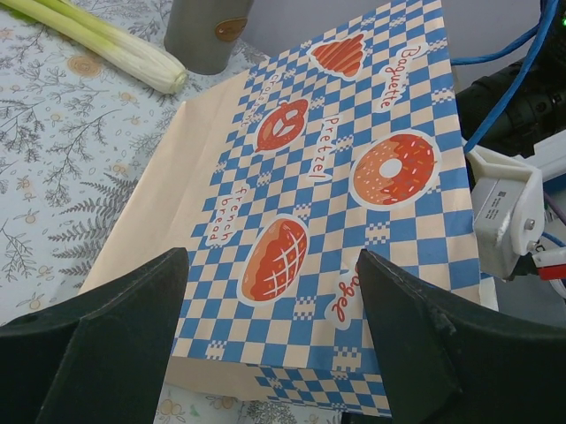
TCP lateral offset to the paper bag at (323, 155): right: 31 millimetres
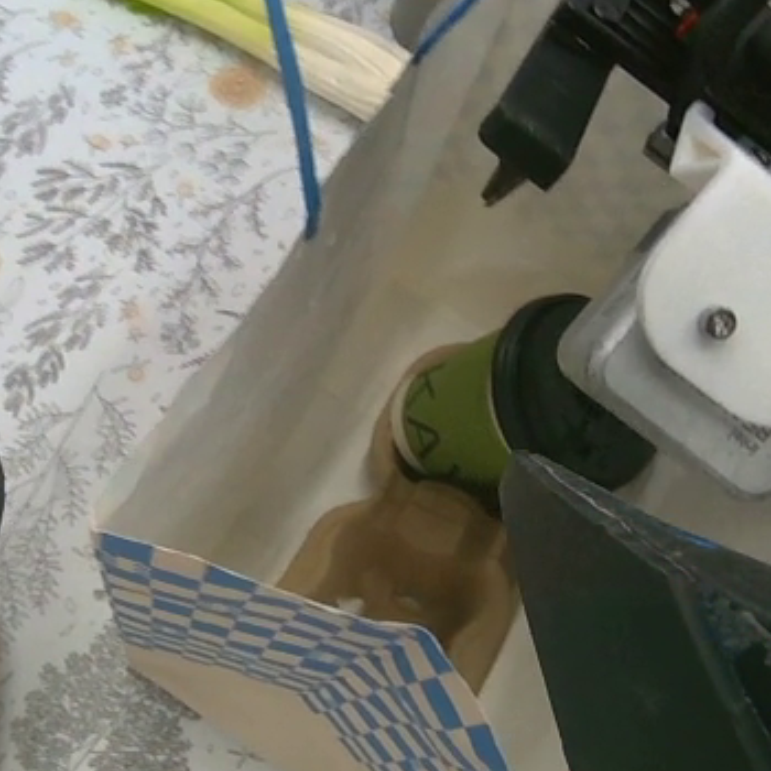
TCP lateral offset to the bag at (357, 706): right: 30 millimetres
